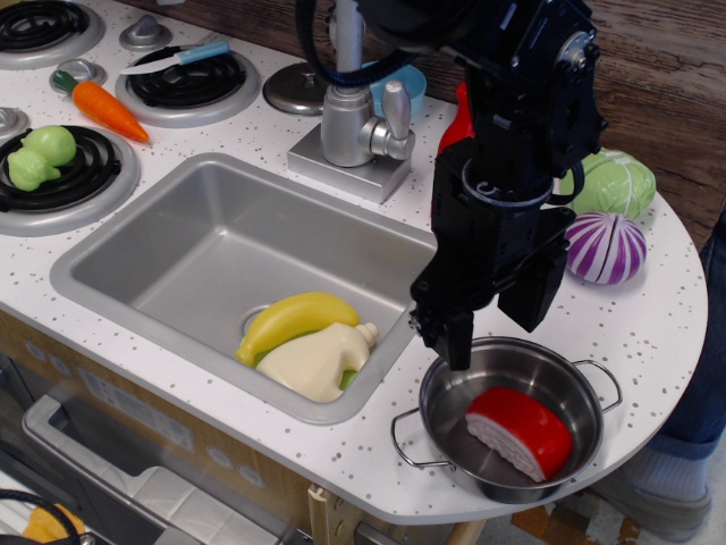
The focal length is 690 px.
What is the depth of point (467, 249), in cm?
33.1
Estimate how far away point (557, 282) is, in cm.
36.2
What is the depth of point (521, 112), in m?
0.278
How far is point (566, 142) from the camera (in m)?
0.276
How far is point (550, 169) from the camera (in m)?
0.284
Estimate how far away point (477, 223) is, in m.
0.316
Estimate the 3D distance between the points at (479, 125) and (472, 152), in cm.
3.2
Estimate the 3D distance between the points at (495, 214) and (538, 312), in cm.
9.3
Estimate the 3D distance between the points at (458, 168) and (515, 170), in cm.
3.4
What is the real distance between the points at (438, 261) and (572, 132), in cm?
8.9
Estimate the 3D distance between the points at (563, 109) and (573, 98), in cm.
0.6
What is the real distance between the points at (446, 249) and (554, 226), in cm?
5.8
